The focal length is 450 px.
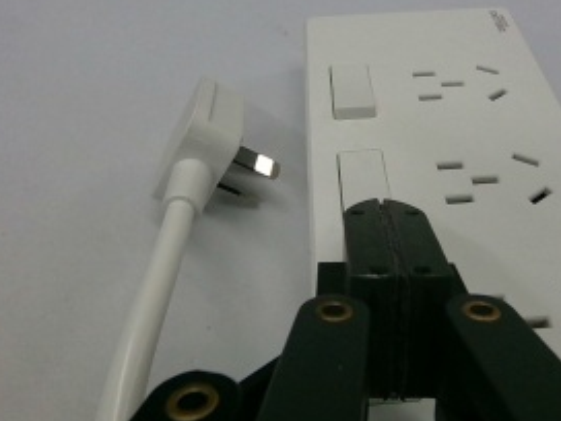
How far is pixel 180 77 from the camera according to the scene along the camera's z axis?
0.21m

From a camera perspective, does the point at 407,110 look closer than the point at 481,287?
No

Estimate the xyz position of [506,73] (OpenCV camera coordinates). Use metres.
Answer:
(0.079, -0.048, 0.148)

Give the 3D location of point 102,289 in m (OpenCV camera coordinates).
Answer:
(-0.055, 0.025, 0.147)

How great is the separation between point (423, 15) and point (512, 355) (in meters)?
0.16

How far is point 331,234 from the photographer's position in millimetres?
106

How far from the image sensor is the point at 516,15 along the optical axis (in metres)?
0.21

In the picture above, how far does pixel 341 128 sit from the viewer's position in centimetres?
14.2

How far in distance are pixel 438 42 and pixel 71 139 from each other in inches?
5.91

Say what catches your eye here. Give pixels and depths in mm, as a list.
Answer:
- white power strip [481,157]: 127 mm
- rocker switch [366,178]: 128 mm

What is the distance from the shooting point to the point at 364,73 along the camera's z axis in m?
0.16

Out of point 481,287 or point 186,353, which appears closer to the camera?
point 481,287

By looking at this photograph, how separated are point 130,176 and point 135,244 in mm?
32

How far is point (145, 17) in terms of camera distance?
0.24 meters

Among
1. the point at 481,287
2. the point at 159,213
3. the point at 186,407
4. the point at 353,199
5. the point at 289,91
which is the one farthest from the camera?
the point at 289,91

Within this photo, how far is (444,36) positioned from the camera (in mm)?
166

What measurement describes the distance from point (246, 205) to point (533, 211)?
0.09 metres

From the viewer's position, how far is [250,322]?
0.439 feet
